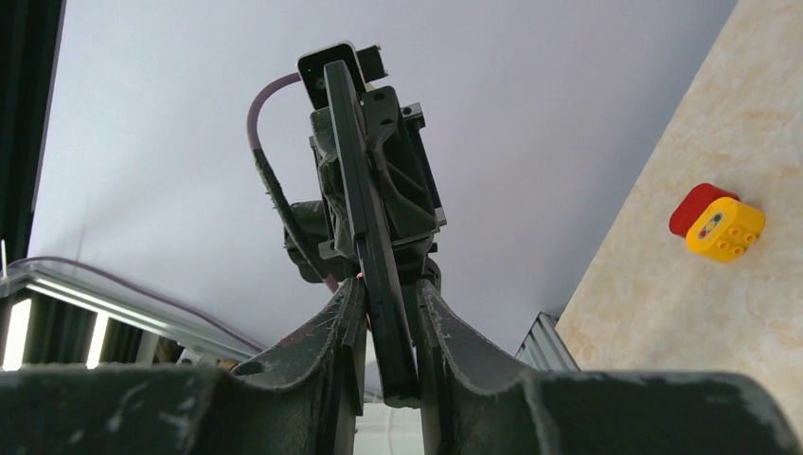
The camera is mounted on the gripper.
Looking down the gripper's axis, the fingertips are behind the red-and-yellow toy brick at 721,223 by 0.181 m.
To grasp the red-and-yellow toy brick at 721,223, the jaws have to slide right.
